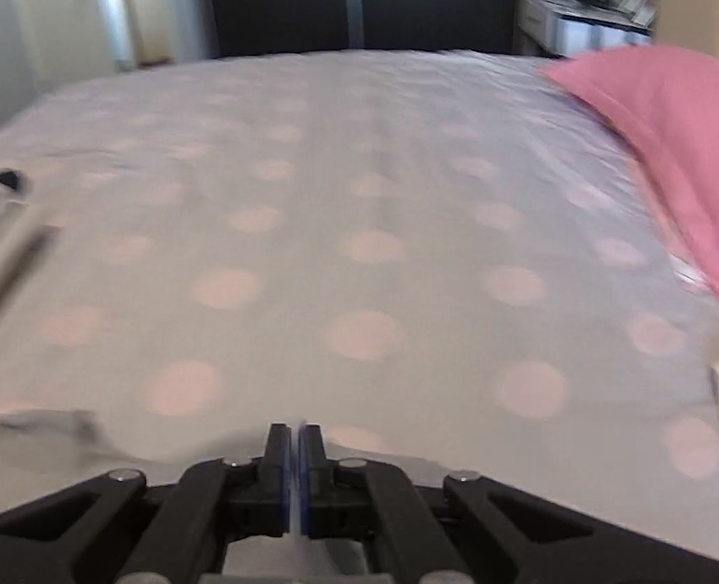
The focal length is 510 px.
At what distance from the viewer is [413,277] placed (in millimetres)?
582

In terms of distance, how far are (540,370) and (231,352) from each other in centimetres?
30.2

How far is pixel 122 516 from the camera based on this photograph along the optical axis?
0.230 feet

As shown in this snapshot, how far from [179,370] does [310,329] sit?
0.137m

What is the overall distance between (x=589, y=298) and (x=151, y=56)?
2250 millimetres

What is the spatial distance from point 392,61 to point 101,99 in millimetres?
771

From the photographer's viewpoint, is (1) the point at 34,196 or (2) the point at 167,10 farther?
(2) the point at 167,10

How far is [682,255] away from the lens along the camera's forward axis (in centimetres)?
60.8

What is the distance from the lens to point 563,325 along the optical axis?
52.2cm

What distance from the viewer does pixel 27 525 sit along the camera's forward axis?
61 millimetres

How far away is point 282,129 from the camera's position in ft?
3.003

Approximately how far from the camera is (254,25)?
2.051 m

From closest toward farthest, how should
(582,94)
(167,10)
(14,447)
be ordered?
1. (14,447)
2. (582,94)
3. (167,10)

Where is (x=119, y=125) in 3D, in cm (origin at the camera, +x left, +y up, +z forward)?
(51.7, 37.5, 100.8)

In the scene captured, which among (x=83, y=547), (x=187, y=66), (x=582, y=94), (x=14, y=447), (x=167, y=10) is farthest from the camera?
(x=167, y=10)

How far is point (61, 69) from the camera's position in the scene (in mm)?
1971

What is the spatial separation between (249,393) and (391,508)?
39.7cm

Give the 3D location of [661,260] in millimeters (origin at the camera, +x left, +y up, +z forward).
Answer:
(-408, 46, 610)

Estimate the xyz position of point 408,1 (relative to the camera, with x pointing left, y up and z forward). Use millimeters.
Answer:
(-239, 1238, 1960)

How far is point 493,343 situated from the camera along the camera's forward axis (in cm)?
50.5

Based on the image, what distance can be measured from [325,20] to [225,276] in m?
1.854

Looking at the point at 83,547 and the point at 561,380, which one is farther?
the point at 561,380
